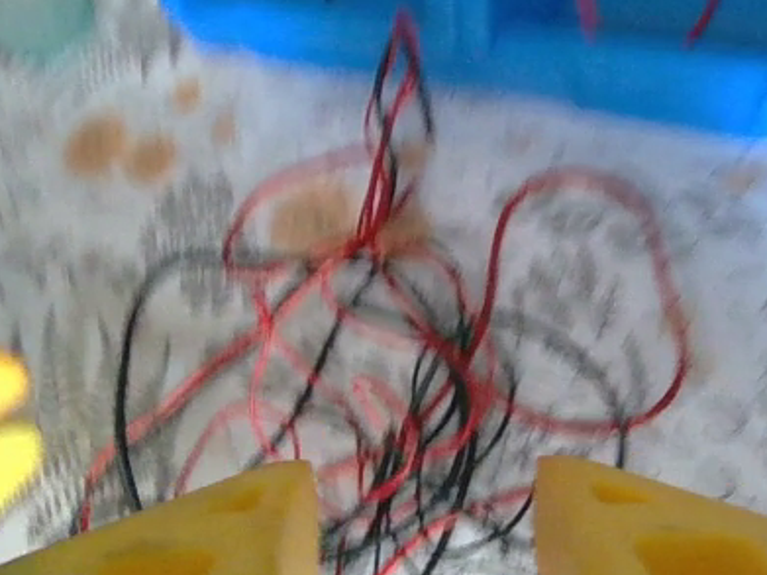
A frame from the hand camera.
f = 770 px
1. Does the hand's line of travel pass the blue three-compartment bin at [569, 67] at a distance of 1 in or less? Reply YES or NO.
NO
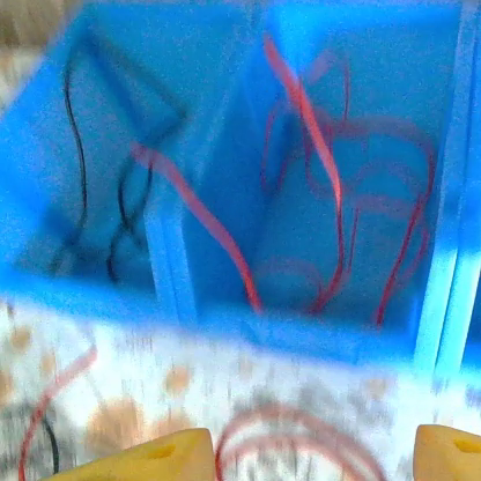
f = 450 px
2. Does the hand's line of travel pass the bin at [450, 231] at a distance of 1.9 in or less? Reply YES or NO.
NO
